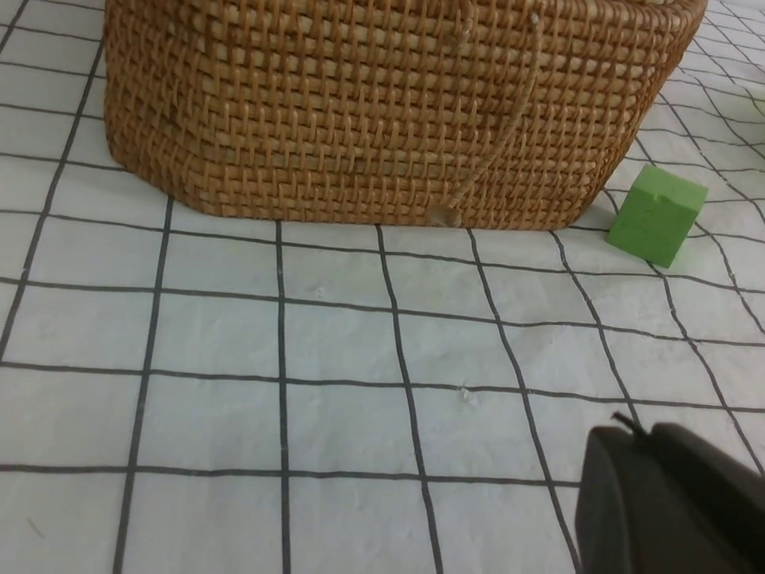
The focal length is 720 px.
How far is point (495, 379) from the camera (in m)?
0.291
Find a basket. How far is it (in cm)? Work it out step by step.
Location: (387, 112)
Edges: (104, 115), (645, 115)
Size in pixels = 645 - 104 = 541 px
Actual size ≈ 25.3 cm
Depth = focal length * actual size / size in pixels = 720 * 25.3 / 541 = 33.7 cm
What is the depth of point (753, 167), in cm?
50.5
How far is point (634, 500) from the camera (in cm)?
9.0
